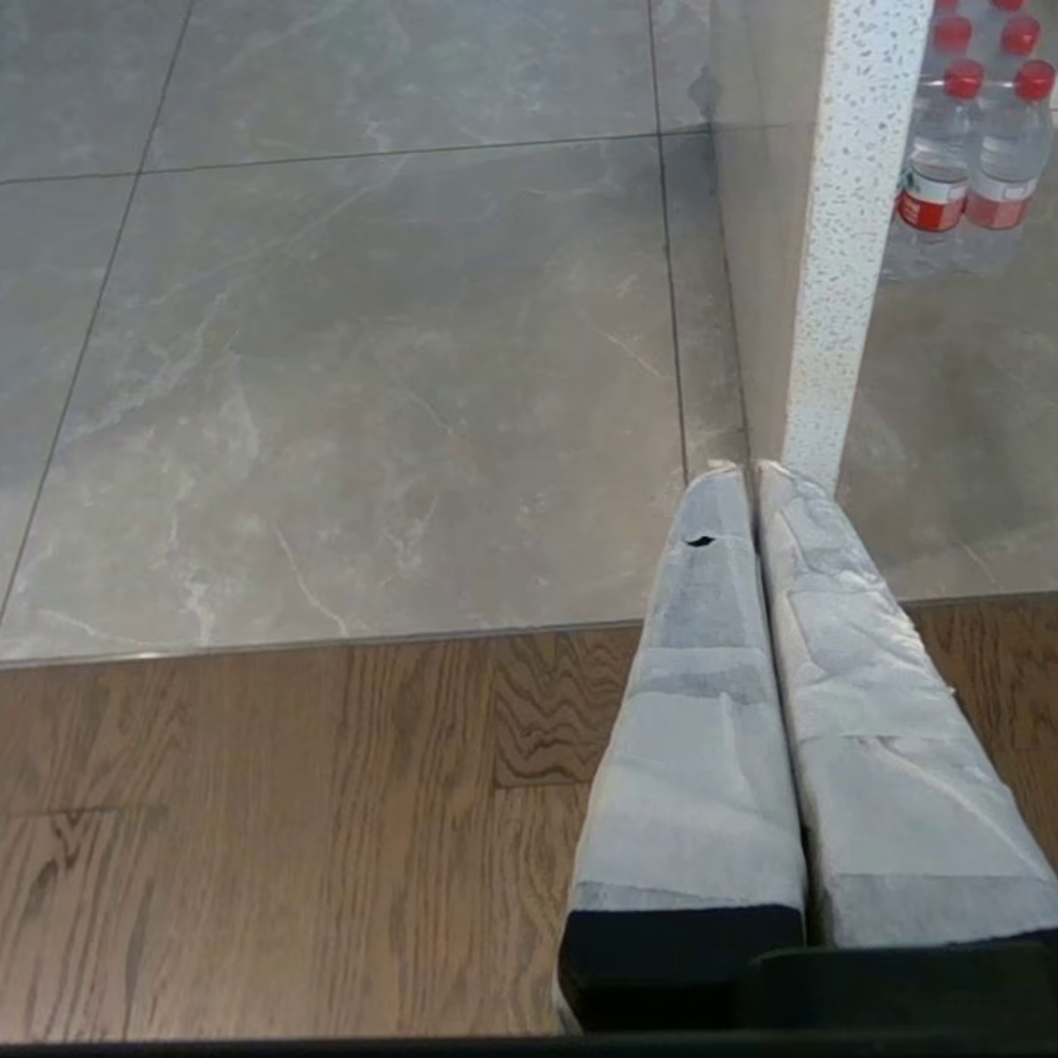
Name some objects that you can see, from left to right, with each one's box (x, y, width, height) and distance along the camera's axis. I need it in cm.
- white speckled panel: [713, 0, 217, 486], 41.1 cm
- clear plastic water bottle: [886, 59, 99, 217], 90.5 cm
- clear plastic water bottle: [957, 59, 100, 214], 85.8 cm
- clear plastic water bottle: [976, 15, 64, 82], 84.0 cm

